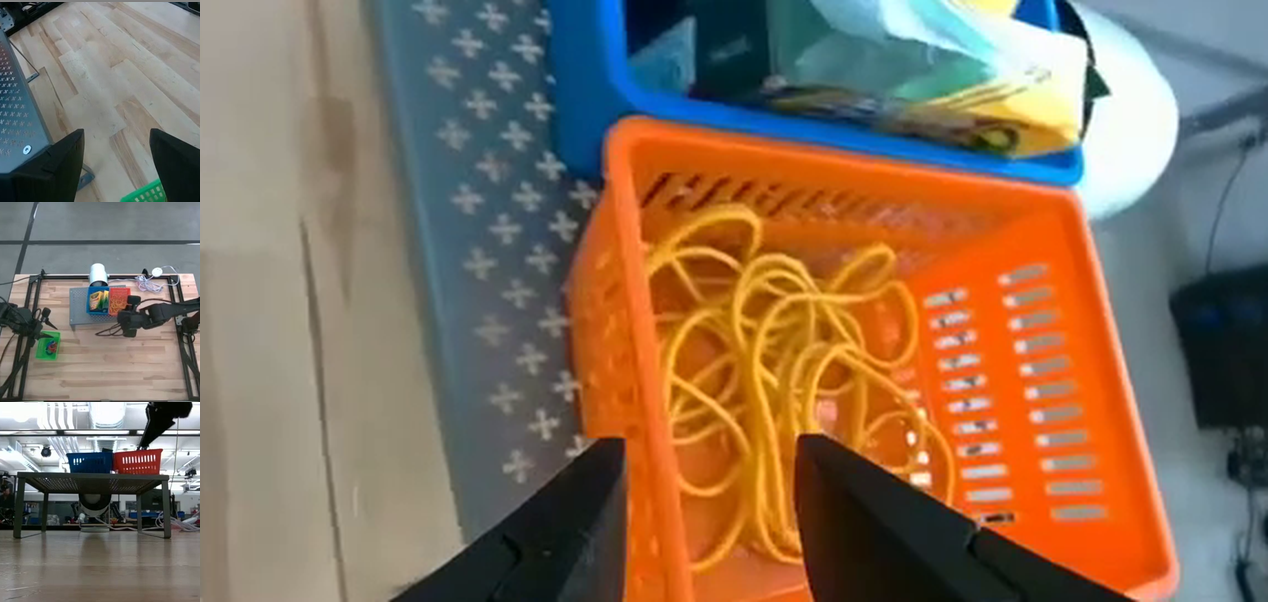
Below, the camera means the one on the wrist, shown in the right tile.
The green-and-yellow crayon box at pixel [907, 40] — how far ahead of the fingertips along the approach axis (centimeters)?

5.8 centimeters

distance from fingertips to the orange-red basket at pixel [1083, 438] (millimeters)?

143 millimeters

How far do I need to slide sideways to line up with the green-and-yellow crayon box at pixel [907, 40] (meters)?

Right: 0.038 meters

